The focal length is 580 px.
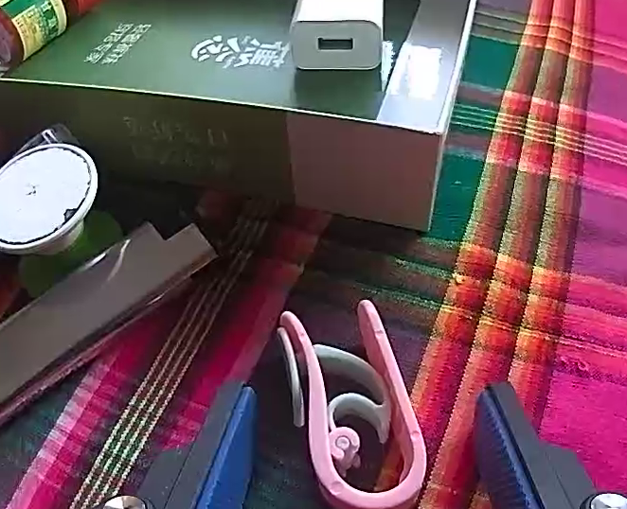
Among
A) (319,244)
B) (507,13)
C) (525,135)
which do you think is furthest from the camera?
(507,13)

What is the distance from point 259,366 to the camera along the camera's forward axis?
13.8 centimetres

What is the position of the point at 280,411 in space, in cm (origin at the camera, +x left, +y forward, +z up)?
(0.8, 13.0, -3.6)

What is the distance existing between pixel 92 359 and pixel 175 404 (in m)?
0.027

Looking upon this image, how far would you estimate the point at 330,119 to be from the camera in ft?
0.449

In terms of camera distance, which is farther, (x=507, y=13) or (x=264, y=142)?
(x=507, y=13)

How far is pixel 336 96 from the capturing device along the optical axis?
0.197 metres

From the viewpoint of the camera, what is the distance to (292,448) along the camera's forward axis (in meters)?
0.124

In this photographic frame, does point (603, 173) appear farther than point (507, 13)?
No

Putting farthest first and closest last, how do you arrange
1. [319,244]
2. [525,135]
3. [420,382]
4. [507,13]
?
[507,13] → [525,135] → [319,244] → [420,382]

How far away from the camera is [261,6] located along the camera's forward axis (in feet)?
0.792

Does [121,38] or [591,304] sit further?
[121,38]

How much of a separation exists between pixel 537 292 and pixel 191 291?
0.298 ft

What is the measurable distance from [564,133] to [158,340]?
14.4cm

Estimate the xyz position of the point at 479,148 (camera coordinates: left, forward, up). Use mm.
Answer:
(-53, 178, 34)

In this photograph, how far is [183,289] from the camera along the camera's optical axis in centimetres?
15.2

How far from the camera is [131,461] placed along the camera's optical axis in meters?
0.124

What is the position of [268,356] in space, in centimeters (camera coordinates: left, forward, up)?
(1.1, 13.9, -2.4)

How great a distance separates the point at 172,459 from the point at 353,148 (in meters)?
0.085

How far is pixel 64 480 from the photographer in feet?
0.399

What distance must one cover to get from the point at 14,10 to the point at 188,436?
0.637ft

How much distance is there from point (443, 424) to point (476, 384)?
13 millimetres

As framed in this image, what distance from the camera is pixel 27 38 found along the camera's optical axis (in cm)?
21.9
